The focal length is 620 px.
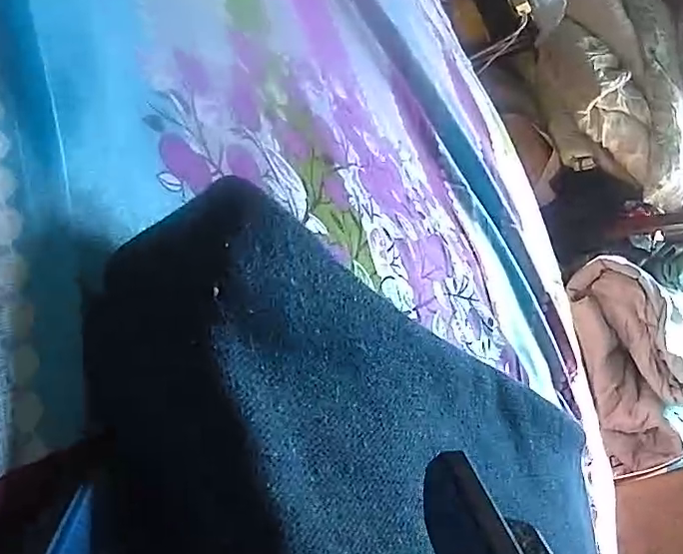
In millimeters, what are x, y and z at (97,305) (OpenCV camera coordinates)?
(-52, 6, 125)

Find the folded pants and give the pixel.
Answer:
(331, 481)

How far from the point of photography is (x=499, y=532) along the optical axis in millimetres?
92

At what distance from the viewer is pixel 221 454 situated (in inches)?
4.39

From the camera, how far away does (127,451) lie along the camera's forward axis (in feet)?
0.379

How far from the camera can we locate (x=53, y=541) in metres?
0.081

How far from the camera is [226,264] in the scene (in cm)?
12.1

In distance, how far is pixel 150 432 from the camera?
11.5 cm

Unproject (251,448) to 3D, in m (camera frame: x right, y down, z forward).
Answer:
(-0.017, 0.032, 0.113)

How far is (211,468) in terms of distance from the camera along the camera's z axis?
0.111 meters

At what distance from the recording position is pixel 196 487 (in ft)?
0.361

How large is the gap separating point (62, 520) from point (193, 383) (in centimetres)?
3.8
